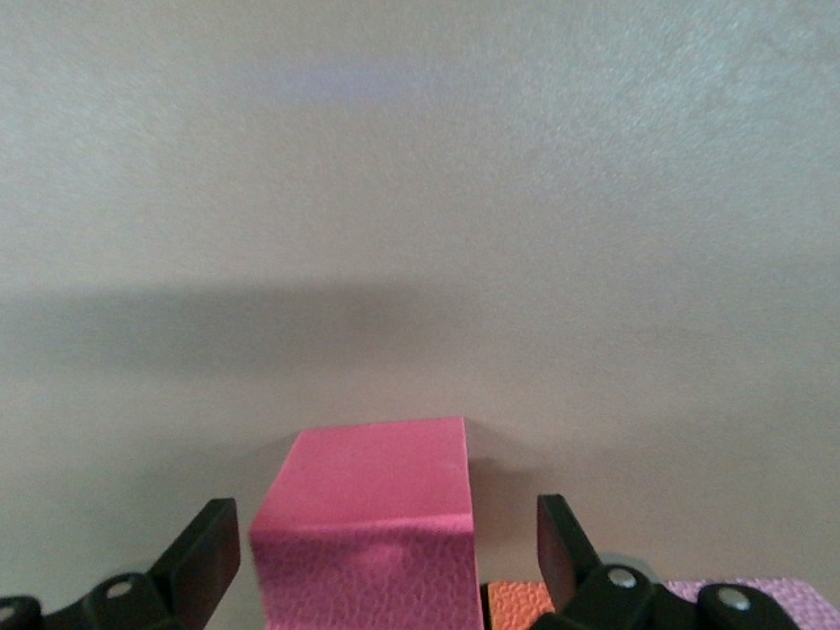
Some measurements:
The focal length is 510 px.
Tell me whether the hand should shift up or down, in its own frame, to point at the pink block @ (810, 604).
down
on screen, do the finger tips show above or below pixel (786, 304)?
below
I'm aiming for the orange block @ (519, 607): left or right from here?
right
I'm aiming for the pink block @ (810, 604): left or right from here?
right
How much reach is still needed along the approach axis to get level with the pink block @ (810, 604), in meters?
0.009 m
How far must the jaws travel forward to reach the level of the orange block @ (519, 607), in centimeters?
1.7 cm
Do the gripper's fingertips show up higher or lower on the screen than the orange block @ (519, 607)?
higher
